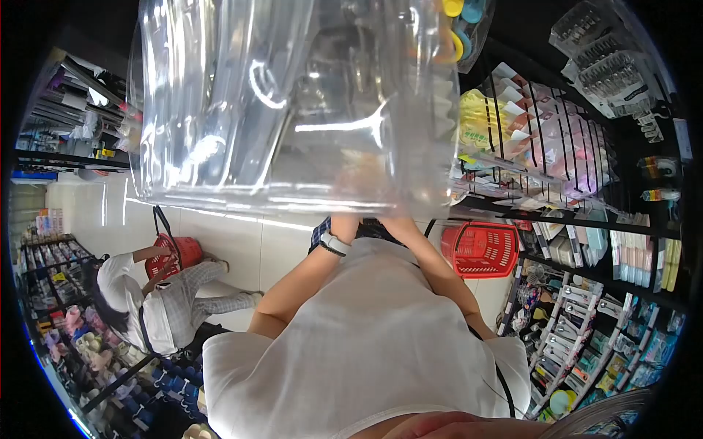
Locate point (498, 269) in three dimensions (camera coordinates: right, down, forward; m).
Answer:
(0.949, 0.346, 1.252)

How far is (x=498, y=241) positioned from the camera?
1361 millimetres

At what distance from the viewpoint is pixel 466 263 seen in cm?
132.5

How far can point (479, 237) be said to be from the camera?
58.54 inches

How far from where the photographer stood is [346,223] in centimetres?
36.9

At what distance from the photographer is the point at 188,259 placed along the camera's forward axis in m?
1.200

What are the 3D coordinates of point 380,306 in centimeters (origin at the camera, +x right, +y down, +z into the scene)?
(3.2, 11.1, 26.7)

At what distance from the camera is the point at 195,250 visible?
1.311m

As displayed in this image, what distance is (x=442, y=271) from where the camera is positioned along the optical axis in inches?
15.94

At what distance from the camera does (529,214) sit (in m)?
1.111

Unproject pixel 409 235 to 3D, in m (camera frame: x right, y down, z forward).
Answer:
(0.102, 0.035, 0.416)

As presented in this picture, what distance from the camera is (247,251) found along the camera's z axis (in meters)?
1.510
